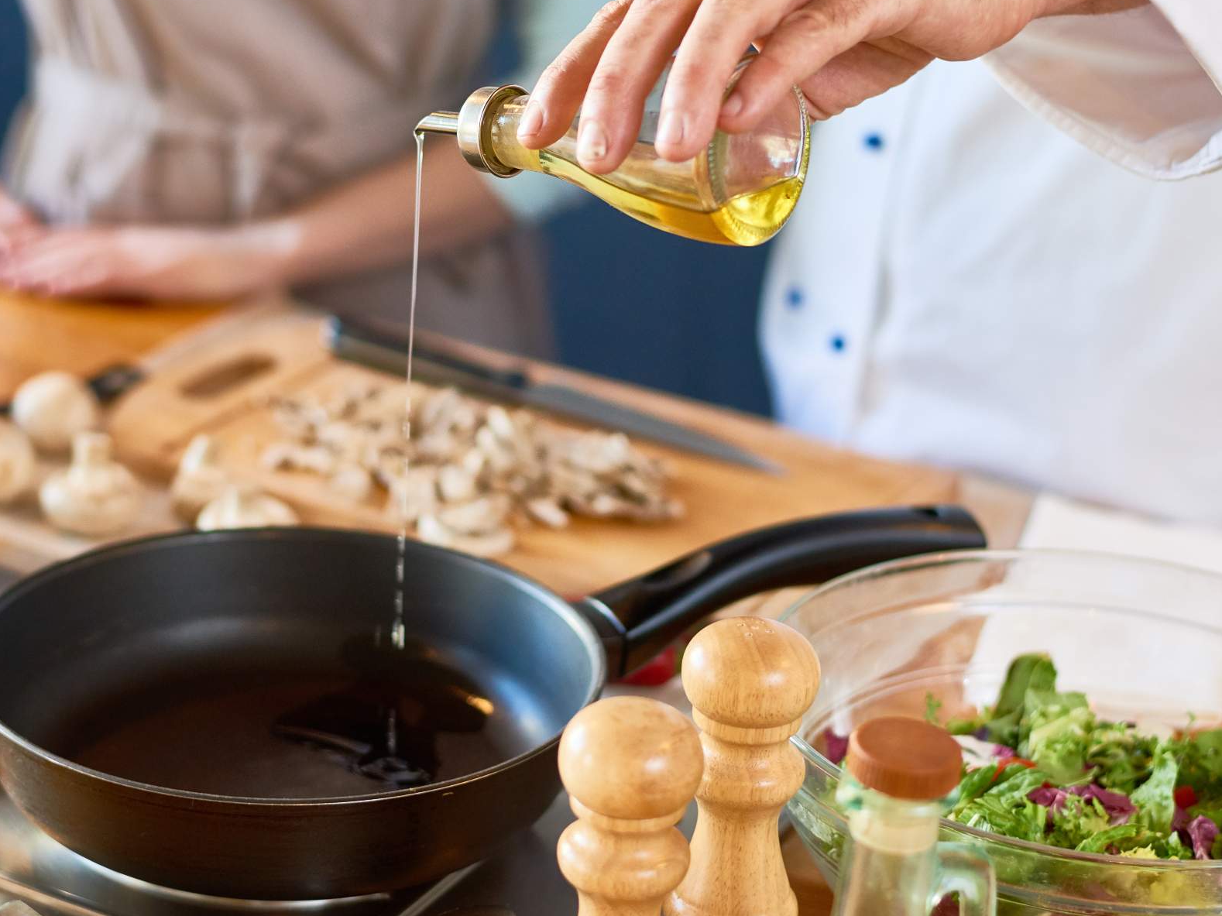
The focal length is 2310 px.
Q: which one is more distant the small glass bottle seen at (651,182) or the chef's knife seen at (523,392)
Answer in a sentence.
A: Between the small glass bottle seen at (651,182) and the chef's knife seen at (523,392), the one lying at greater depth is the chef's knife.
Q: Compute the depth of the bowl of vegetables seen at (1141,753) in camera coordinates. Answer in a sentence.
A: The range from the camera to the bowl of vegetables seen at (1141,753) is 85.1 centimetres.
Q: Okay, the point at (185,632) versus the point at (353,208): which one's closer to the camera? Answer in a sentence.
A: Comparing the point at (185,632) with the point at (353,208), the nearer to the camera is the point at (185,632).
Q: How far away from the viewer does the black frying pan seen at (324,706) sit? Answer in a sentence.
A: Looking through the camera, the black frying pan seen at (324,706) is about 91.8 centimetres away.
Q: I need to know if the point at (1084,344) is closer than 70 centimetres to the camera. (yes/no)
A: No.
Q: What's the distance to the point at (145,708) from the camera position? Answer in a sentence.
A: The depth of the point at (145,708) is 91.9 centimetres.
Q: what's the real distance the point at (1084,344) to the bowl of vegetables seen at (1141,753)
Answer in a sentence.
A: Taking depth into account, the point at (1084,344) and the bowl of vegetables seen at (1141,753) are 53.0 centimetres apart.
